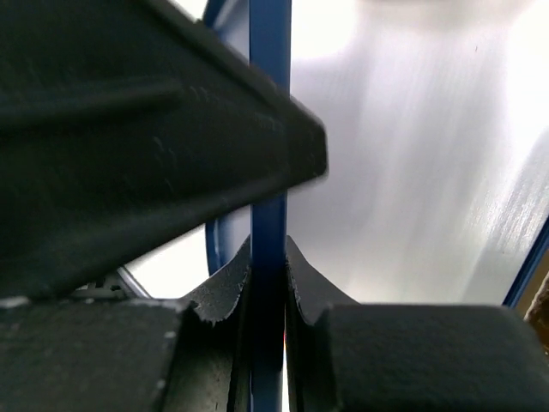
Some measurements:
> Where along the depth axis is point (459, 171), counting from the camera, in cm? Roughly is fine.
18
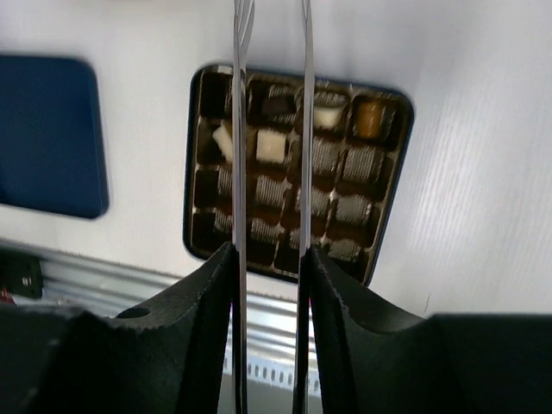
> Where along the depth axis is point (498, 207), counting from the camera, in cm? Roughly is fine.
31
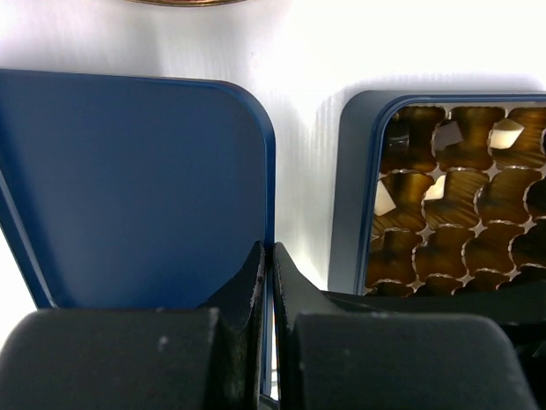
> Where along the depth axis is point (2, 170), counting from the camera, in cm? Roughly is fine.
20
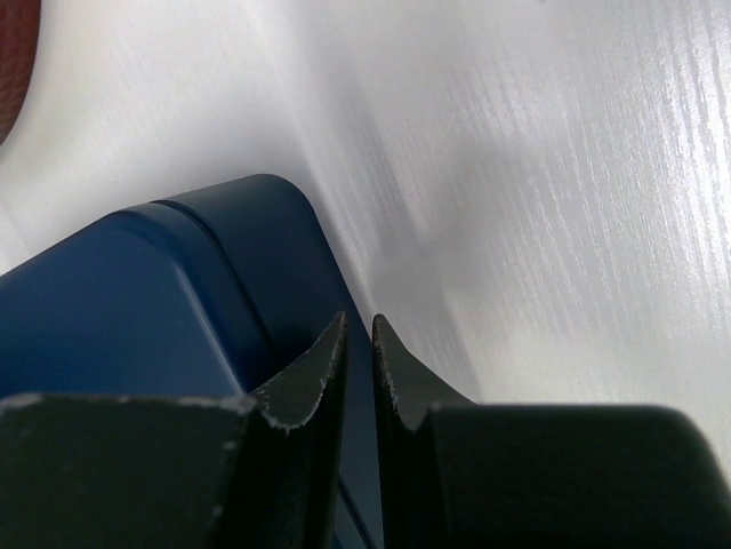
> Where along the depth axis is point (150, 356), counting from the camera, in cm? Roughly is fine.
13
